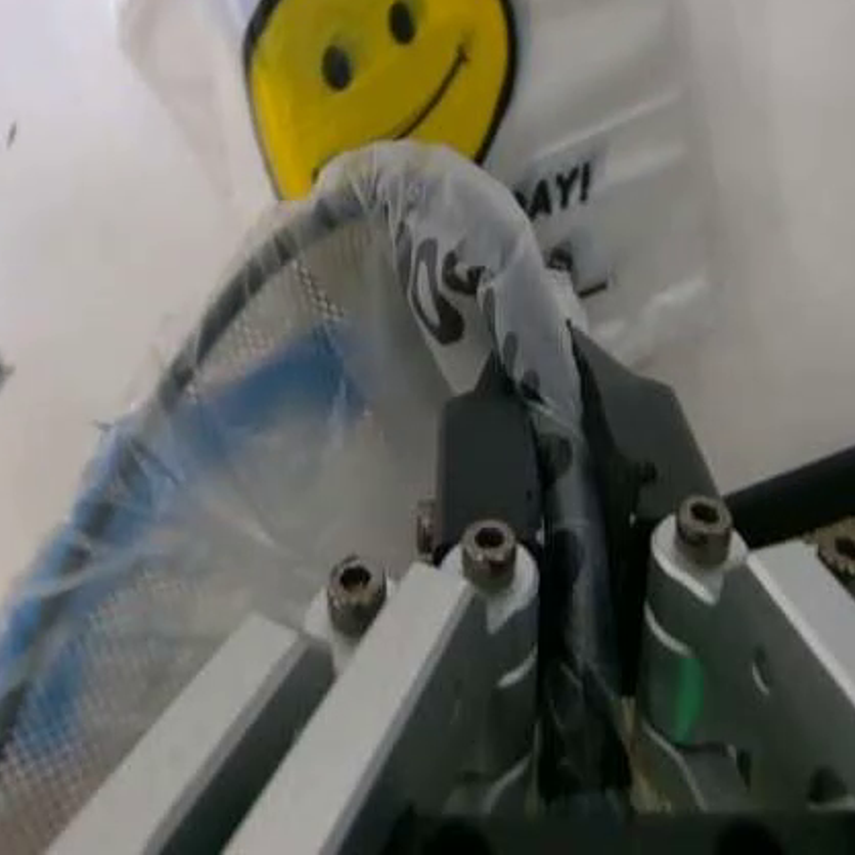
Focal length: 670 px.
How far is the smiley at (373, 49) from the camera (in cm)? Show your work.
Actual size ≈ 13.5 cm
Endpoints: (246, 75), (512, 21)
Apparent size = √((512 − 246)² + (75 − 21)²) = 271 px
Distance = focal length × actual size ÷ apparent size = 670 × 13.5 ÷ 271 = 33.4 cm
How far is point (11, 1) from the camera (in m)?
0.359
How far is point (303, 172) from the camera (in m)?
0.310
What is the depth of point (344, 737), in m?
0.062
